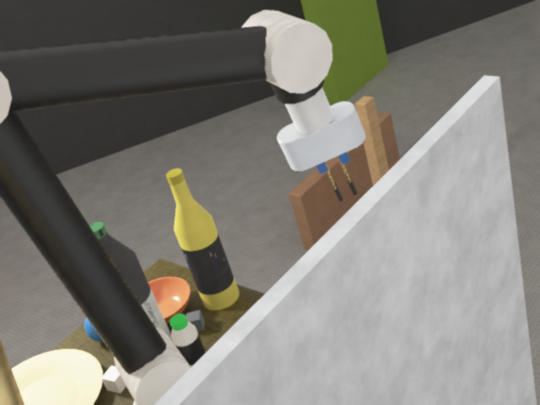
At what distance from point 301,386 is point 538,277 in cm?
189.0

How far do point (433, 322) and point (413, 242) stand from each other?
0.407 ft

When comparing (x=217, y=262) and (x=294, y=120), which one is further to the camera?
(x=217, y=262)

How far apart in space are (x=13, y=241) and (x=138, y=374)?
2.497 m

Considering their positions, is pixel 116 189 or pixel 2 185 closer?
pixel 2 185

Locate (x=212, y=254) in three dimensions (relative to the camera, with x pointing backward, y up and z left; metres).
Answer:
(-1.477, -0.099, 0.110)

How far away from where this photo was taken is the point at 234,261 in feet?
9.657

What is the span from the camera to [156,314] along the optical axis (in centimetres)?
139.2

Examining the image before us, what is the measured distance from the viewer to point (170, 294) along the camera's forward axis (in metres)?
1.607

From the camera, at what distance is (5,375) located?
95.2 centimetres

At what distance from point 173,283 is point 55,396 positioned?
12.69 inches

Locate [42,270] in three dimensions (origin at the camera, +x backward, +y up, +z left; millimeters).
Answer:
(-3247, -284, 950)

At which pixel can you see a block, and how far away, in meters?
(196,320), 1.486 meters

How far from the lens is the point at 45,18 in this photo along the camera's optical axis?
3630 millimetres

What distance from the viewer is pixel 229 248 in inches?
119.03

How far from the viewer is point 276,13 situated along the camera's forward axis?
1154 millimetres

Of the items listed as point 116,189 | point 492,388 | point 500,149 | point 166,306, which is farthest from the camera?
point 116,189

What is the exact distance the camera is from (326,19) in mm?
3604
